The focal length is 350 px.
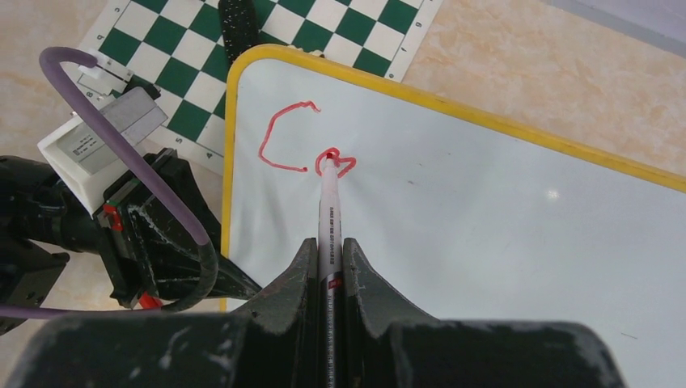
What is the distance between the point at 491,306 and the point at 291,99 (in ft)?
0.621

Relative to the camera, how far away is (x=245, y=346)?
0.031 m

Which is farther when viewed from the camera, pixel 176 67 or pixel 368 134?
pixel 176 67

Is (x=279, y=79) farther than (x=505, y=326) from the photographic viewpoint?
Yes

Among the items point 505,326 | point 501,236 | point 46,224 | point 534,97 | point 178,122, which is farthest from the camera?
point 534,97

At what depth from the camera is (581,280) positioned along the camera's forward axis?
0.685ft

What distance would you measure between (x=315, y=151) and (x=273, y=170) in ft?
0.099

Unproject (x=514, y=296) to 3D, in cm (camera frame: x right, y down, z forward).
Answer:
(11.2, 6.6, 22.9)

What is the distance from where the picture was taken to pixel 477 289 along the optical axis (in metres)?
0.231

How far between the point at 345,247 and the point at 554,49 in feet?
1.414

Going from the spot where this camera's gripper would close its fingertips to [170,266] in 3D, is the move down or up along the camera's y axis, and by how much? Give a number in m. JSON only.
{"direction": "down", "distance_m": 0.030}

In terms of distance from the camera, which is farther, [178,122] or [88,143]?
[178,122]

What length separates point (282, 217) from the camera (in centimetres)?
22.6

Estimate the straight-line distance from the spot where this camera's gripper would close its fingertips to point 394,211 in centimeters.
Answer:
6.6

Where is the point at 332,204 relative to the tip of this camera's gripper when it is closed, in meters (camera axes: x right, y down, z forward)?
(-0.001, -0.017, 0.002)

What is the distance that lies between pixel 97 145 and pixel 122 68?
0.154 feet

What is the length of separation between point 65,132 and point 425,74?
34.3 cm

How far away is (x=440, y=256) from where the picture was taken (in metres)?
0.220

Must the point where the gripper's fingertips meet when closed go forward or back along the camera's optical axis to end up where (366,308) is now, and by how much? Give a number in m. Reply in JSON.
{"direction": "back", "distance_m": 0.076}

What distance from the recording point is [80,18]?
38.8 centimetres

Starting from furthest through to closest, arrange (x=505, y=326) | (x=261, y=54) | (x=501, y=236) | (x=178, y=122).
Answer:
1. (x=178, y=122)
2. (x=501, y=236)
3. (x=261, y=54)
4. (x=505, y=326)

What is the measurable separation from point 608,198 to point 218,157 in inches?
13.31

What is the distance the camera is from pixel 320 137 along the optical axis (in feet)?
0.608

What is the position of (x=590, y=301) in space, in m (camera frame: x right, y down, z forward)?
(0.156, 0.066, 0.217)

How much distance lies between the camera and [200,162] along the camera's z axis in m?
0.373

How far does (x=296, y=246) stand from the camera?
24.1 centimetres

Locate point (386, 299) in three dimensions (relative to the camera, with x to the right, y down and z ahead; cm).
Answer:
(1.0, 2.4, 8.0)
